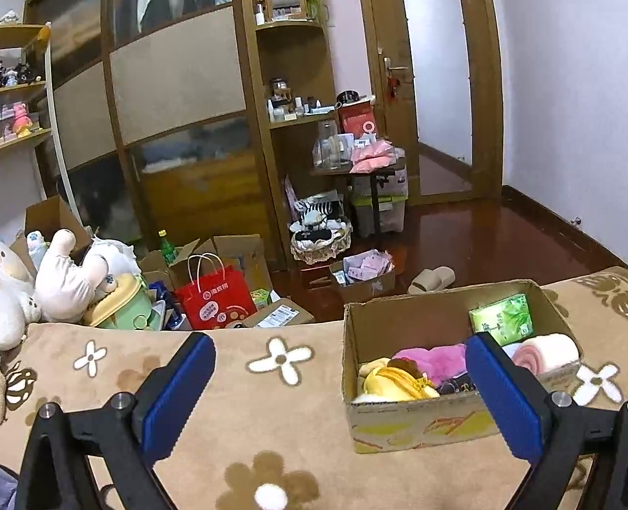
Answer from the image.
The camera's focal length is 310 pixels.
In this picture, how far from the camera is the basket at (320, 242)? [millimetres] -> roughly 1269 mm
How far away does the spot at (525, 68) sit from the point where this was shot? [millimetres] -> roughly 1275 mm
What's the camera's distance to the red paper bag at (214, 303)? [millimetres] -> roughly 953 mm
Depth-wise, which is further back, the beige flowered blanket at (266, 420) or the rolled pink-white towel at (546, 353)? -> the beige flowered blanket
